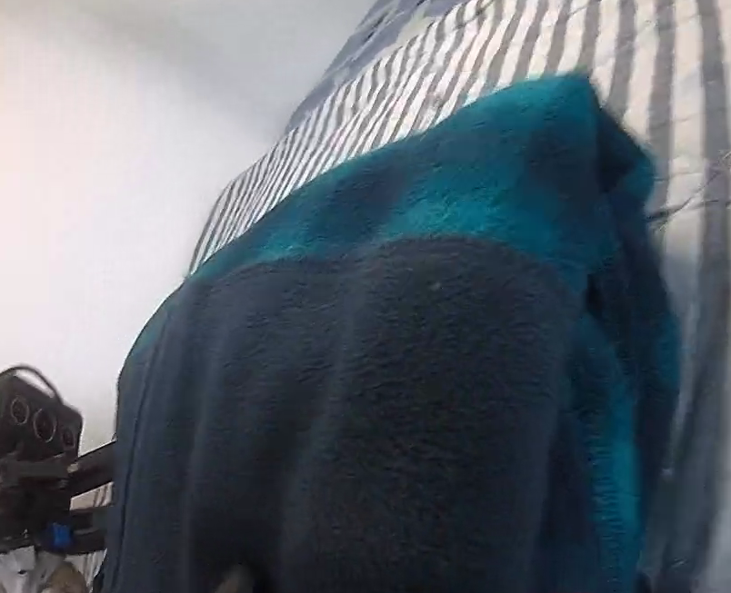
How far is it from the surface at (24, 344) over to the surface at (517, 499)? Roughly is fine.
71 cm.

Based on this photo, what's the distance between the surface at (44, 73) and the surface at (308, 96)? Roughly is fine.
41 cm.

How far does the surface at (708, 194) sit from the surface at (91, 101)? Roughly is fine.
81 cm.

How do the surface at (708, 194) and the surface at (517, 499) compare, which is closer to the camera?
The surface at (517, 499).

